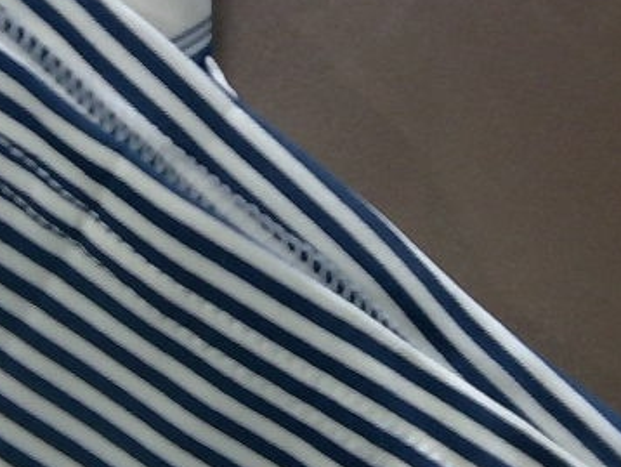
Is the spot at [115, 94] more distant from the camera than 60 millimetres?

yes

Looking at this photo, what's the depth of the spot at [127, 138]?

143 millimetres

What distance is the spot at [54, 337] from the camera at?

140 millimetres

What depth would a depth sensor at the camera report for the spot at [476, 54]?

156 millimetres

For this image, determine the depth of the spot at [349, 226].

147 millimetres

